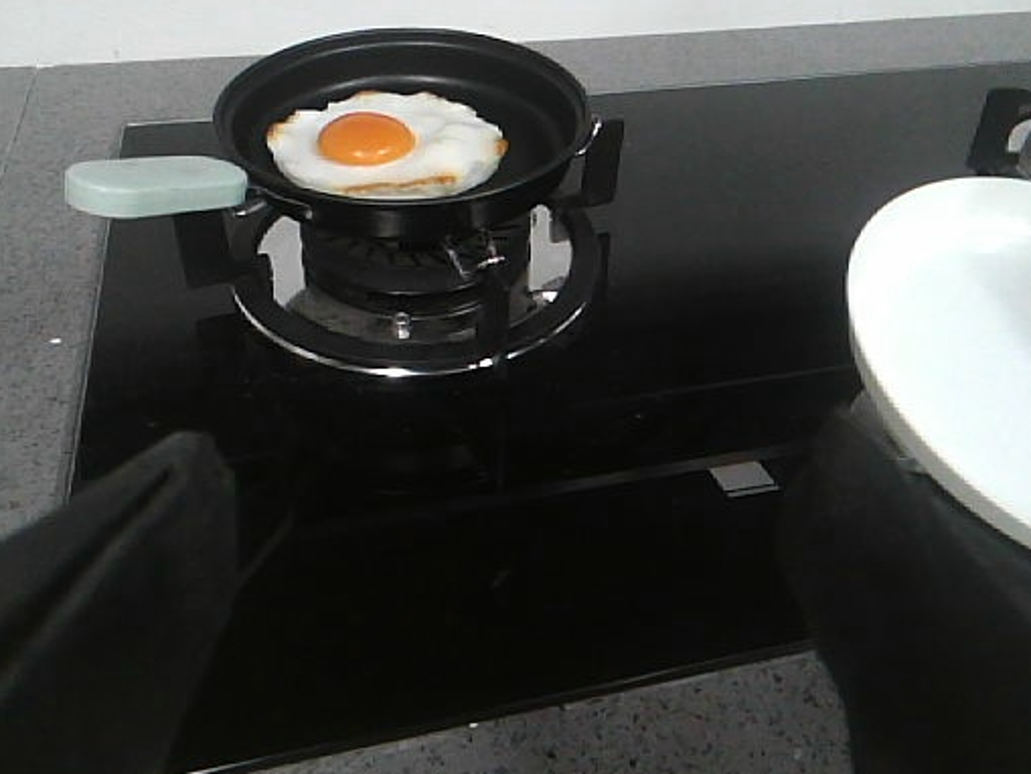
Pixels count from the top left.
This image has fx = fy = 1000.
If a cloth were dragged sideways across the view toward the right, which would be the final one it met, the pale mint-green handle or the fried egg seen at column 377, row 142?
the fried egg
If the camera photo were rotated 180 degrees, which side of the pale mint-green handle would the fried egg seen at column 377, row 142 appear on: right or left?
left
